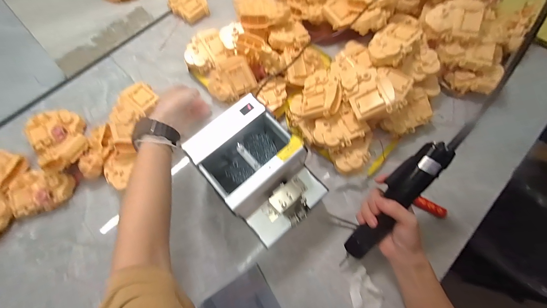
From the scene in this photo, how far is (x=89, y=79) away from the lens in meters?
0.53

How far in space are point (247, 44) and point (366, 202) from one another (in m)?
0.33

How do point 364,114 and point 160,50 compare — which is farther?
point 160,50

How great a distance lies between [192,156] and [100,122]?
0.34 metres

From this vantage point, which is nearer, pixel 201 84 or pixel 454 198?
pixel 454 198

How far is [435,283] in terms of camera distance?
0.32 metres

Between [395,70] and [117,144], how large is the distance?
0.51 m

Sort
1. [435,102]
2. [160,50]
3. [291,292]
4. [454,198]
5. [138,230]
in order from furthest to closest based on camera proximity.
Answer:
1. [160,50]
2. [435,102]
3. [454,198]
4. [291,292]
5. [138,230]

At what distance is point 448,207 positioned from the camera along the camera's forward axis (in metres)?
0.42

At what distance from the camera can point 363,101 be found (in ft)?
1.27

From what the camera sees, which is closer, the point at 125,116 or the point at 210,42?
the point at 125,116

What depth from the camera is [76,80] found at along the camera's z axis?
1.733ft

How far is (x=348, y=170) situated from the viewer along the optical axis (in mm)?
413

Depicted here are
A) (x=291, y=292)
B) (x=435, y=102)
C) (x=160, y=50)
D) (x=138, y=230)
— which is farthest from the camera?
(x=160, y=50)

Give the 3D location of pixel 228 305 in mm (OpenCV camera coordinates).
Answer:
(-69, 234, 358)

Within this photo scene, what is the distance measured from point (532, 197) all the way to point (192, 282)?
720 millimetres

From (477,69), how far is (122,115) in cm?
69.3

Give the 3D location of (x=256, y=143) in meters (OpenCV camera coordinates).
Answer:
(-0.027, -0.018, 0.381)

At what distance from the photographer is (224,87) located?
462 mm

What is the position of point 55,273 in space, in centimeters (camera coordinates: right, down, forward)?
(-37.3, 20.4, 39.7)

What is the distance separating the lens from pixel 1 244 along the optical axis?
16.26 inches

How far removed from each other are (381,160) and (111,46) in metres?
0.67

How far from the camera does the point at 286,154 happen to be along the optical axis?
0.988 ft
